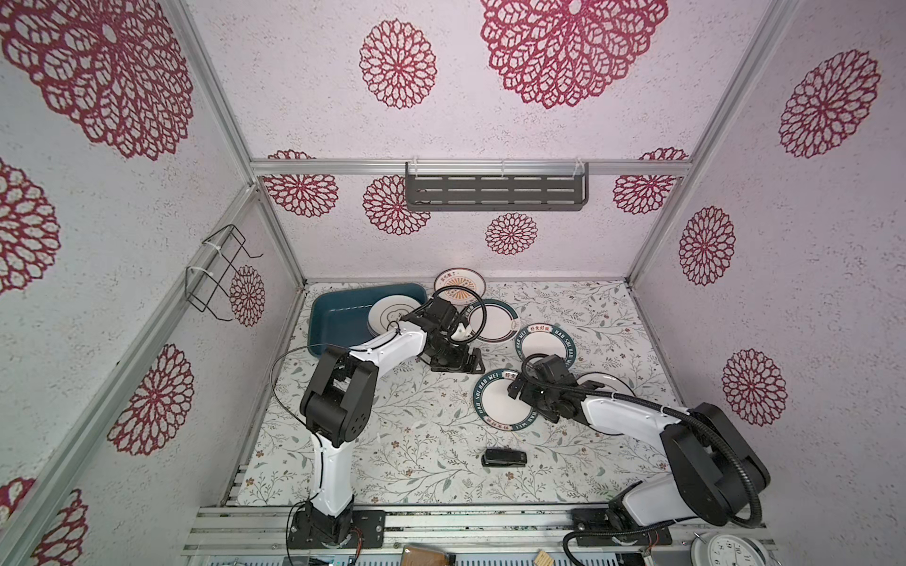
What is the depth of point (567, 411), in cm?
67.3
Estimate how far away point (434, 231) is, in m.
1.143
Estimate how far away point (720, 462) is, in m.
0.466
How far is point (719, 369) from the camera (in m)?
0.893
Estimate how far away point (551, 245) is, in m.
1.200
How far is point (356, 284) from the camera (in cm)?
123.7
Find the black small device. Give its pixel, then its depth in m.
(491, 457), 0.818 m
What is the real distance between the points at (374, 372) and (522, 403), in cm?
54.3
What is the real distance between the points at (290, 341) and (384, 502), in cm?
56.9
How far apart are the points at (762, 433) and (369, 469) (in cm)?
88.6
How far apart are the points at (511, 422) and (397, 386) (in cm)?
32.5
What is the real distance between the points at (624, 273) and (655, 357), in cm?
37.5
